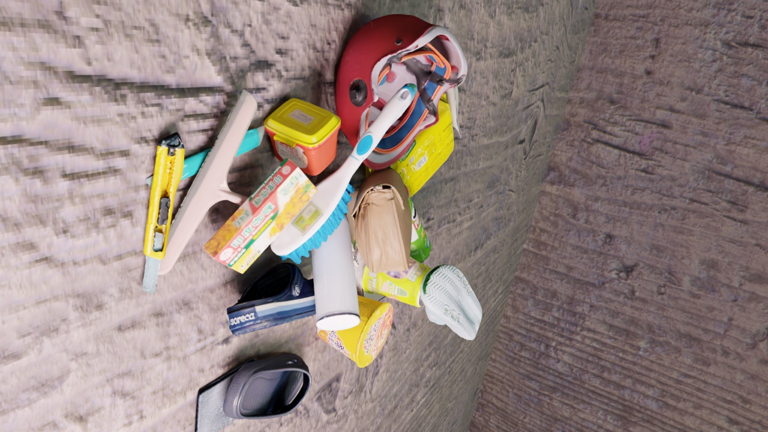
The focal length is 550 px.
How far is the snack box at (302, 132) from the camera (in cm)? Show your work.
Opposite edges: (265, 119), (335, 155)
Physical size across the line of sight ~ 11.1 cm
Apparent size = sqrt((335 - 265)**2 + (155 - 119)**2) = 79 px
Distance from the camera = focal length * physical size / apparent size = 550 * 11.1 / 79 = 77.3 cm
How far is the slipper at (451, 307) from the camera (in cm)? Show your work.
Opposite edges: (454, 266), (454, 332)
Physical size across the line of sight ~ 13.4 cm
Apparent size = 332 - 266 = 66 px
Distance from the camera = focal length * physical size / apparent size = 550 * 13.4 / 66 = 111.7 cm
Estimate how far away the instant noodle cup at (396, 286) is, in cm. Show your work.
Opposite edges: (362, 270), (430, 270)
Physical size across the line of sight ~ 13.8 cm
Apparent size = 430 - 362 = 68 px
Distance from the camera = focal length * physical size / apparent size = 550 * 13.8 / 68 = 111.6 cm
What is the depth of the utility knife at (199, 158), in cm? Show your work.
Opposite edges: (147, 185), (264, 132)
Physical size across the line of sight ~ 15.7 cm
Apparent size = sqrt((264 - 147)**2 + (185 - 132)**2) = 128 px
Distance from the camera = focal length * physical size / apparent size = 550 * 15.7 / 128 = 67.5 cm
